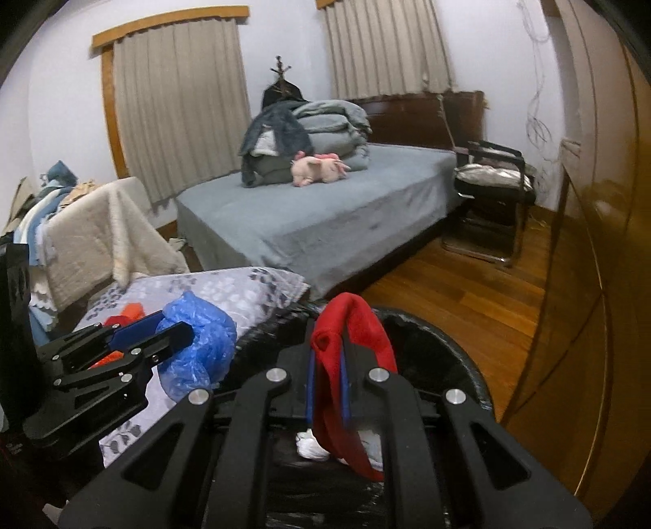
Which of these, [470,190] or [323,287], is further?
[470,190]

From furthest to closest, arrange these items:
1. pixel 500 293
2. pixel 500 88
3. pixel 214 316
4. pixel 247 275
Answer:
pixel 500 88 > pixel 500 293 > pixel 247 275 > pixel 214 316

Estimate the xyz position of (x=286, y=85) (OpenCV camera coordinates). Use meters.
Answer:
(-0.485, -2.166, 2.380)

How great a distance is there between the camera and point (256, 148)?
1353mm

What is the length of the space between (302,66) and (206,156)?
1.76 metres

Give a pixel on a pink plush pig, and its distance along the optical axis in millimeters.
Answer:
(317, 169), 1234 millimeters

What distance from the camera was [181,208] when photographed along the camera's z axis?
1.72 metres

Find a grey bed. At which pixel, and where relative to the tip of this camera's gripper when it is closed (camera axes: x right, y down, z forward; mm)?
(326, 220), offset (-4, -206, 779)

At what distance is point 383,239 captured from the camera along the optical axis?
112.8 centimetres

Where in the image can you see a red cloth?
[329, 366]

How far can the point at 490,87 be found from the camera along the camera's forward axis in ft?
4.35

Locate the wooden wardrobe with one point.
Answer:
(590,244)

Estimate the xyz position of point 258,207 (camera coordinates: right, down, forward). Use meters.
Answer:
(-0.296, -0.255, 1.036)

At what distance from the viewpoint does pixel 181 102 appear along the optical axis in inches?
72.22

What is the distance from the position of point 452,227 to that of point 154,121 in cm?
287.4

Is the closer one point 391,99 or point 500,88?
point 500,88

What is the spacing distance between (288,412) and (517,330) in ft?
3.69

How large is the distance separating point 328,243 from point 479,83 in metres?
1.99

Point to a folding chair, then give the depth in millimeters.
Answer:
[488, 195], 1068 millimeters

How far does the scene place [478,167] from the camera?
114.5 cm

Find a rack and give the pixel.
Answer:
[94,232]

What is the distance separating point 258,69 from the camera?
222.0 centimetres

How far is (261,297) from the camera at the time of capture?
1.521 feet
